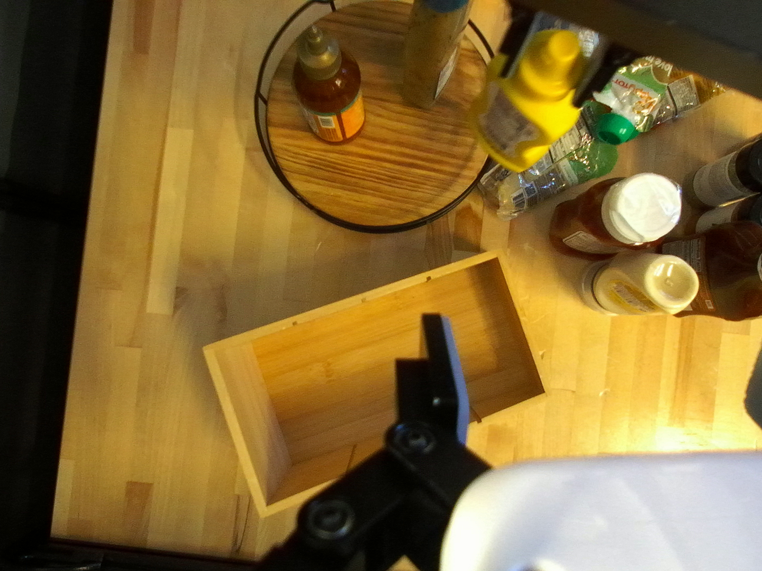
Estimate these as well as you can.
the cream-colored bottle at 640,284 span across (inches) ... 2
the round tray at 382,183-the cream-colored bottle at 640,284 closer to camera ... cream-colored bottle
